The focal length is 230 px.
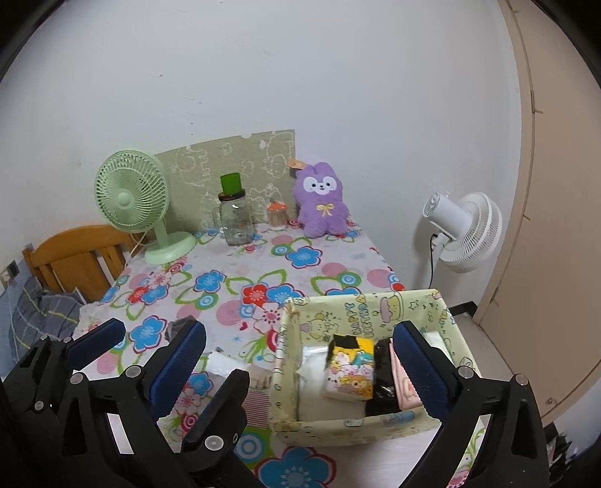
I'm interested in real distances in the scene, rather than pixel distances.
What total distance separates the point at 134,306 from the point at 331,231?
0.529m

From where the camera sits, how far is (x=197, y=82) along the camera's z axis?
484 millimetres

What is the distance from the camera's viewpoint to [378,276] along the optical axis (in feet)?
1.501

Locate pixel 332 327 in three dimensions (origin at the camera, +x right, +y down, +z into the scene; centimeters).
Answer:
(4.3, 9.0, 28.5)

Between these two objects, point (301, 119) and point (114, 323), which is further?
point (301, 119)

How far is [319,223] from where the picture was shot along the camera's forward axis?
0.600m

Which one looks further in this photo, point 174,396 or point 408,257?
point 408,257

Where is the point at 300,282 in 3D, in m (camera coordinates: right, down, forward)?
(0.004, 0.050, 0.460)

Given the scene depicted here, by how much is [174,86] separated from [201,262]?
545 millimetres

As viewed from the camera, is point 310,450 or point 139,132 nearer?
point 310,450

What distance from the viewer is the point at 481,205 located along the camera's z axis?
21.99 inches

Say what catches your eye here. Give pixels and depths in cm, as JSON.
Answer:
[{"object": "pink packet", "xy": [404, 390], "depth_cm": 19.4}, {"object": "yellow cartoon packet", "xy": [351, 368], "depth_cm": 21.9}, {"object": "green fan", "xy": [132, 195], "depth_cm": 41.7}]

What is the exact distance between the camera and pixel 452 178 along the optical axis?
721mm

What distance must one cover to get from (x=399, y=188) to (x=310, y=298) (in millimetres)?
643

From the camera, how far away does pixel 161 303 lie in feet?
1.401

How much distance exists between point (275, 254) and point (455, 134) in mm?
790

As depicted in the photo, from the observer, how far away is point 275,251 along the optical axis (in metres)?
0.570

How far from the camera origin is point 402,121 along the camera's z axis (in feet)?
1.991
